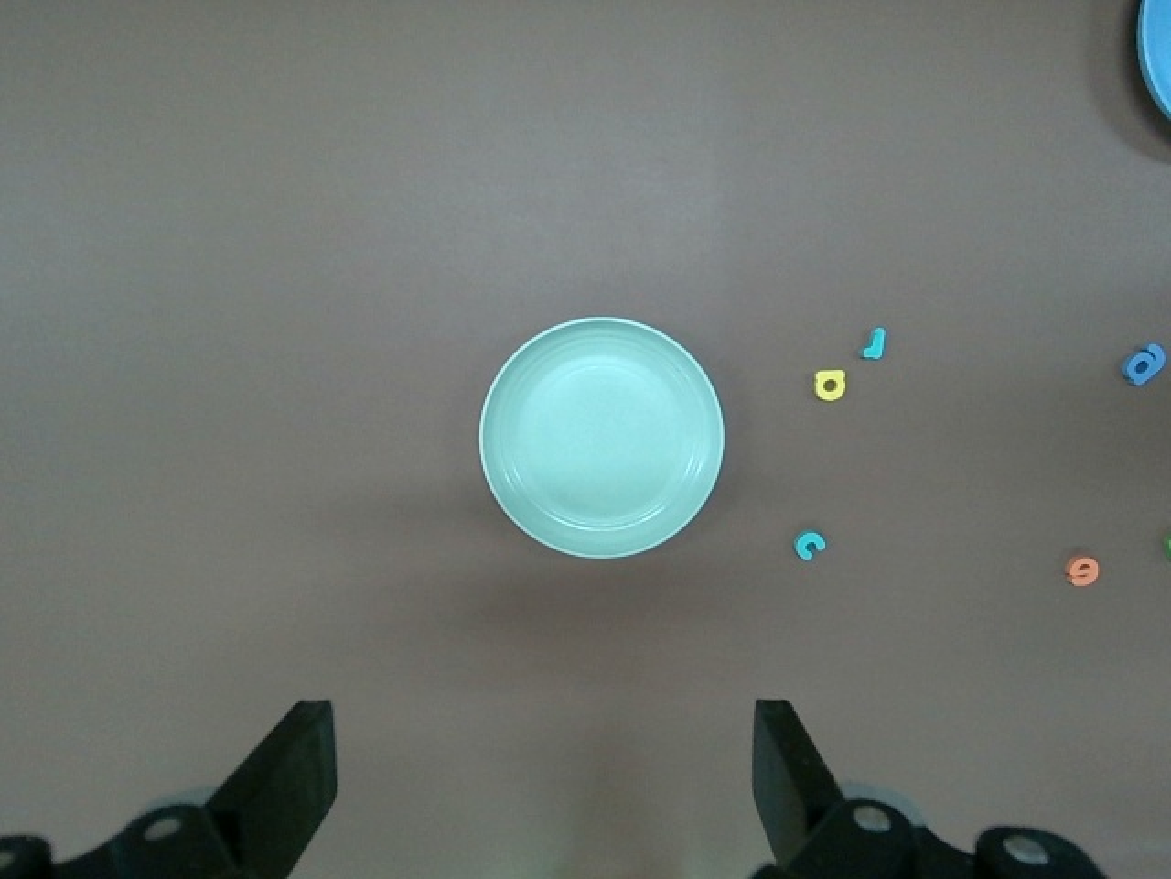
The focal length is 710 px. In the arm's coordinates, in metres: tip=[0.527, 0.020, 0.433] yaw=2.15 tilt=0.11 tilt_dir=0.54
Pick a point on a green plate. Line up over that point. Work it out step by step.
Green plate: pixel (599, 422)
Where the gripper would land: (580, 418)
Error right in the picture ≈ 0.015 m
Error up in the picture ≈ -0.004 m
Picture right, in the arm's axes = (cos(yaw), sin(yaw)) = (cos(2.15), sin(2.15)) = (-0.547, 0.837)
Picture up, in the arm's axes = (-sin(yaw), cos(yaw)) = (-0.837, -0.547)
Move = error right × picture right + error up × picture up = 0.015 × (-0.547, 0.837) + (-0.004) × (-0.837, -0.547) = (-0.005, 0.015) m
Goal = tip + move = (0.527, 0.020) + (-0.005, 0.015) = (0.522, 0.035) m
Length of the move = √((-0.005)² + 0.015²) = 0.016 m
Lined up before moving (within 0.02 m)? 0.016 < 0.02, so yes
